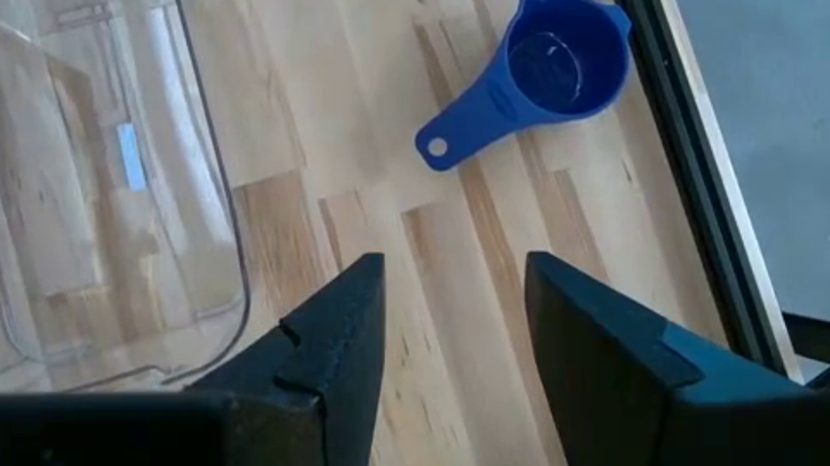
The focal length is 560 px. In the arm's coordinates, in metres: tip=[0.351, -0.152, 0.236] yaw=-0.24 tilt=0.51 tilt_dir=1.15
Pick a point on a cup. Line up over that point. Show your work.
Cup: at (549, 81)
Where the gripper would land: (387, 262)
Error right in the image: about 0.105 m
Error up in the image: about 0.118 m
Image right, in the arm's axes = (cos(yaw), sin(yaw)) = (cos(-0.24), sin(-0.24)) = (0.971, -0.238)
Image up, in the arm's axes = (-sin(yaw), cos(yaw)) = (0.238, 0.971)
Move = error right * image right + error up * image up = 0.105 * (0.971, -0.238) + 0.118 * (0.238, 0.971) = (0.130, 0.090) m
Goal = tip + move = (0.351, -0.152) + (0.130, 0.090) = (0.481, -0.062) m
Length of the move = sqrt(0.130^2 + 0.090^2) = 0.158 m
Lined up before moving (within 0.02 m)? 0.158 >= 0.02, so no
